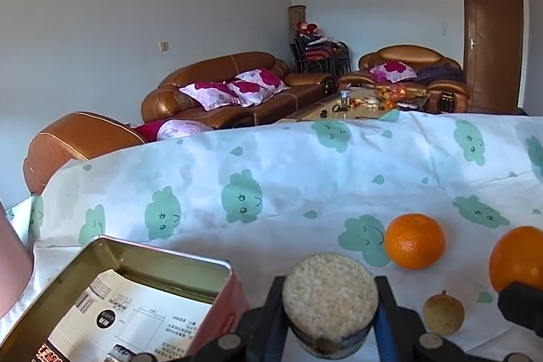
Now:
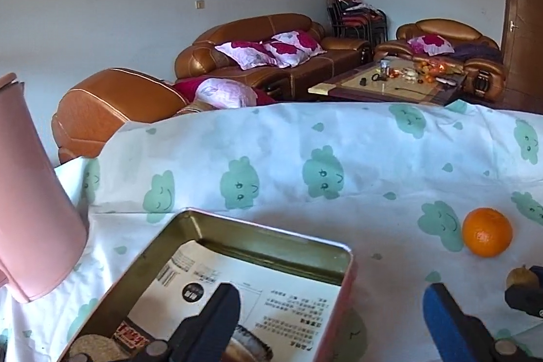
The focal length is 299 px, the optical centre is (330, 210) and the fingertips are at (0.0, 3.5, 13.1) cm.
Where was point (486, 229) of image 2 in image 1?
[409, 236]
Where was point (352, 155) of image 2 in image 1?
[272, 176]
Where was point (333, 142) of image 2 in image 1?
[252, 166]
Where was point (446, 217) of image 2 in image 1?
[372, 231]
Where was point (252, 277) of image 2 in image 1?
[159, 304]
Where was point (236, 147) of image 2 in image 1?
[161, 178]
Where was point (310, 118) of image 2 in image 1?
[230, 143]
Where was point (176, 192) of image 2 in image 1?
[106, 225]
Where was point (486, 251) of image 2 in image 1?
[411, 261]
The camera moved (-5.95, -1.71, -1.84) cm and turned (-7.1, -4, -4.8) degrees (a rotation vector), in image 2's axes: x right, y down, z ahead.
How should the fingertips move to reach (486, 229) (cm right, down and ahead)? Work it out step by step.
In image 1: (409, 236)
Lens distortion: too large to triangulate
Estimated depth ≈ 22.4 cm
Right of the camera ≈ 13.0 cm
Down from the camera ≈ 1.6 cm
Offset = (right, down, depth) - fingertips = (13.0, 1.6, 22.4) - (0.0, 3.5, 13.1) = (13.0, -1.9, 9.3) cm
Between the fingers? no
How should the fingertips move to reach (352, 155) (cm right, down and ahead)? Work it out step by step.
In image 1: (272, 176)
Lens distortion: small
Corrected for the turn = (272, 176) rotated by (7.1, 4, 4.8) degrees = (297, 134)
Parallax in x = 297 - 352 = -55 px
Pixels from centre = 297 - 330 = -33 px
Depth = (focal length × move right - pixels from centre × move ahead) / parallax = (299 × (-5.95) - (-33) × (-1.84)) / (-55) = (-1779.05 - 60.72) / (-55) = -1839.77 / (-55) = 33.5 cm
Right of the camera = (x - centre x) × depth / focal length = (352 - 330) × 33.5 / 299 = 2.5 cm
Down from the camera = (y - centre y) × depth / focal length = (155 - 210) × 33.5 / 299 = -6.2 cm
Offset = (right, down, depth) - fingertips = (2.5, -6.2, 33.5) - (0.0, 3.5, 13.1) = (2.5, -9.7, 20.4) cm
Between the fingers? no
